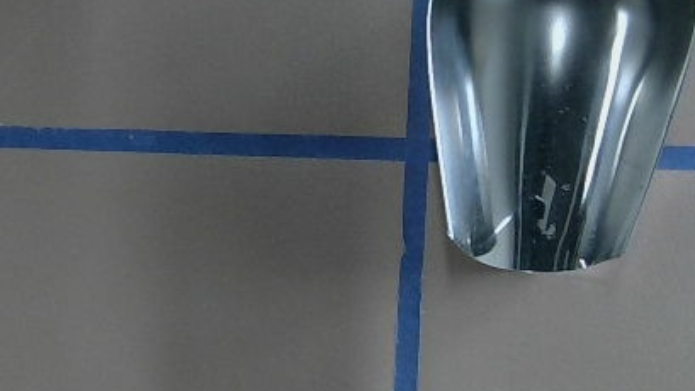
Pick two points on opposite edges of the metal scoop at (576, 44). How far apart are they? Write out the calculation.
True size ≈ 9.6 cm
Endpoints: (427, 44), (690, 44)
Size in pixels = 690 - 427 = 263 px
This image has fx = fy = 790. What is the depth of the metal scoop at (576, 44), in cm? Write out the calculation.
Depth = focal length * true size / size in pixels = 790 * 9.6 / 263 = 28.8 cm
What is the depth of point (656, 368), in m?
0.33
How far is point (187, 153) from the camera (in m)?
0.35
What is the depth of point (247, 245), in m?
0.34
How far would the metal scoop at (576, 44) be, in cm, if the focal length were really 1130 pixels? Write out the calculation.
Depth = focal length * true size / size in pixels = 1130 * 9.6 / 263 = 41.2 cm
